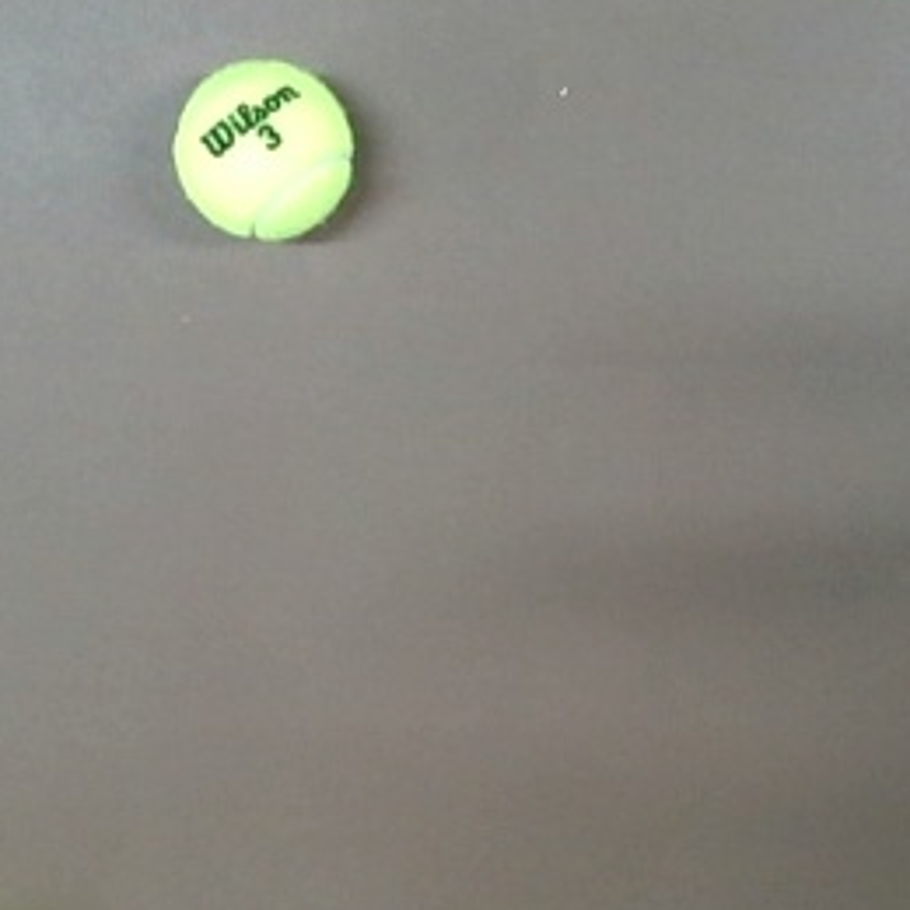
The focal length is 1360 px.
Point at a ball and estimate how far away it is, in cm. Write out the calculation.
Location: (264, 138)
Opposite edges: (173, 150), (351, 150)
Apparent size = 351 - 173 = 178 px
True size ≈ 6.7 cm
Depth = focal length * true size / apparent size = 1360 * 6.7 / 178 = 51.2 cm
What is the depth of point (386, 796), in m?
0.623
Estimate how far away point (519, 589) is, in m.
0.602
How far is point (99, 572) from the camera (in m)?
0.600
